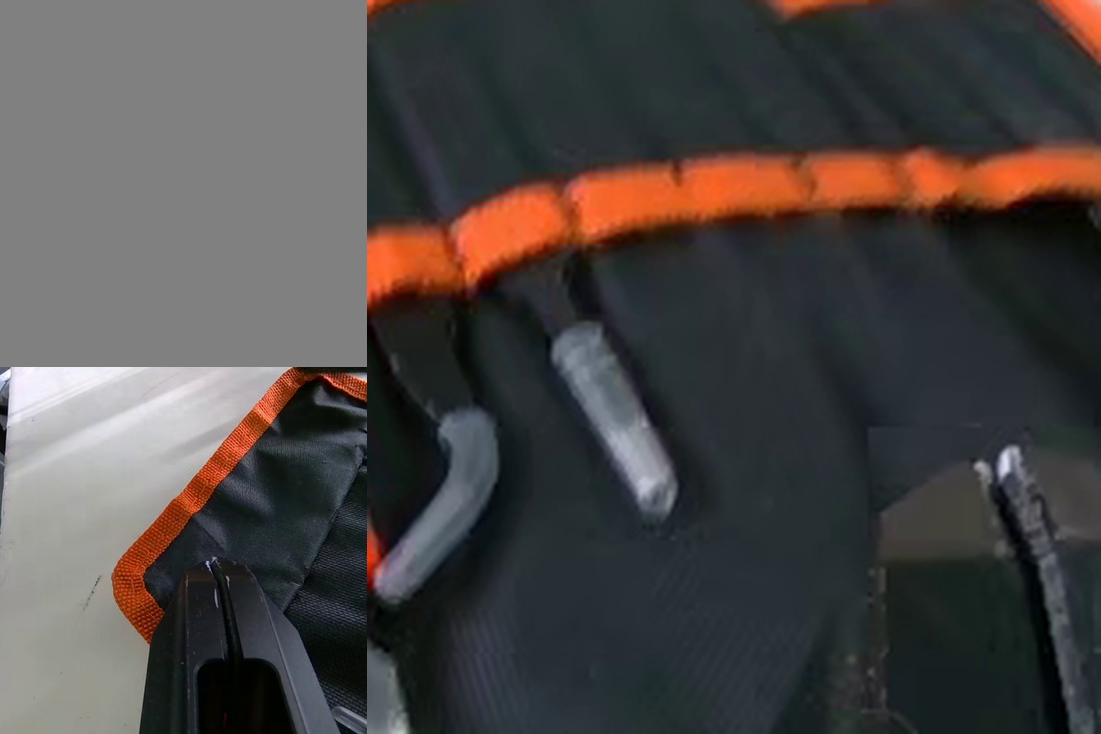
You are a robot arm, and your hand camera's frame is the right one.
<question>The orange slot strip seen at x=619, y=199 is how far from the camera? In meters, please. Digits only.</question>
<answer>0.177</answer>
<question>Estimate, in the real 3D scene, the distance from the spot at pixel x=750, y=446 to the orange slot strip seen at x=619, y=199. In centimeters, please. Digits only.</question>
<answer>4.0</answer>
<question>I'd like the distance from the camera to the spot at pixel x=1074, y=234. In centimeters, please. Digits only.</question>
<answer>18.9</answer>
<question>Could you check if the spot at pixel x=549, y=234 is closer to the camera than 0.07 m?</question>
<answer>no</answer>
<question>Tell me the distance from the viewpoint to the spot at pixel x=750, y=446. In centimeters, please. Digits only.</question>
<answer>15.5</answer>
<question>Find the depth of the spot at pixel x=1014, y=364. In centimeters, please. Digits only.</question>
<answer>16.5</answer>
